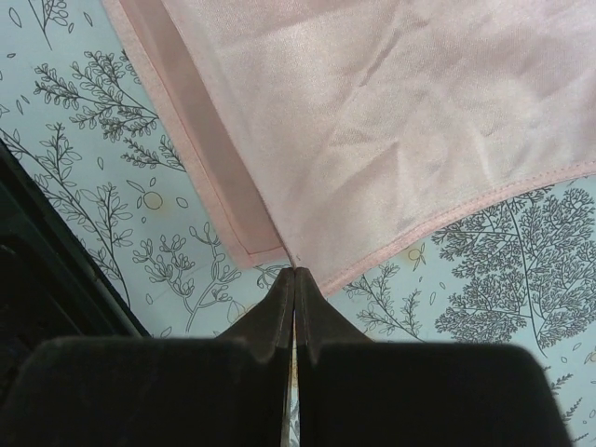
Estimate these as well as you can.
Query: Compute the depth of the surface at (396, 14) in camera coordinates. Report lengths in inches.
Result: 5.7 inches
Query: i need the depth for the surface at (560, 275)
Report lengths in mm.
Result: 209 millimetres
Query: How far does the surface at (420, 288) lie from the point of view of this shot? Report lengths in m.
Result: 0.207 metres
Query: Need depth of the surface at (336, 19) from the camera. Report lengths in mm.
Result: 145 millimetres
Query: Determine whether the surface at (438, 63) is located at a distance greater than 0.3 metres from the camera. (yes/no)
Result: no
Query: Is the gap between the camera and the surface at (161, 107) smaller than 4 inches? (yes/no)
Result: no
